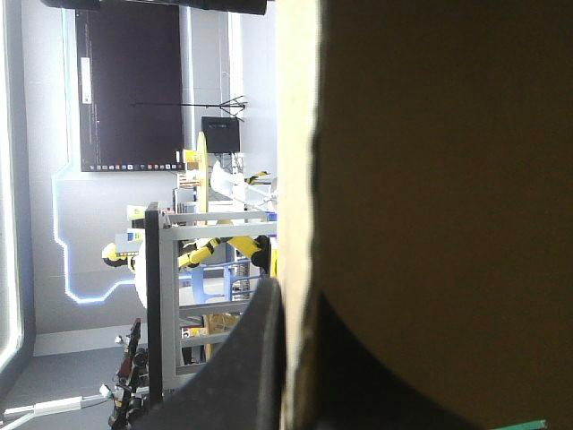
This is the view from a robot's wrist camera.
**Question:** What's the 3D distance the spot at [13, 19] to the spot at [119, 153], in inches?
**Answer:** approx. 75.3 in

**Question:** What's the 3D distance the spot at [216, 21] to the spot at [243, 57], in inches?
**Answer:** approx. 23.6 in

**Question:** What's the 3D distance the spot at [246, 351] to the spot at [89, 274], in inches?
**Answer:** approx. 256.7 in

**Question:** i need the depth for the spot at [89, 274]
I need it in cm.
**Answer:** approx. 596.9 cm

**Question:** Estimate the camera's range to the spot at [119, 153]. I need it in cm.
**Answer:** approx. 579.5 cm

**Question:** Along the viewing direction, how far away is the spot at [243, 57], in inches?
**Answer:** approx. 229.3 in

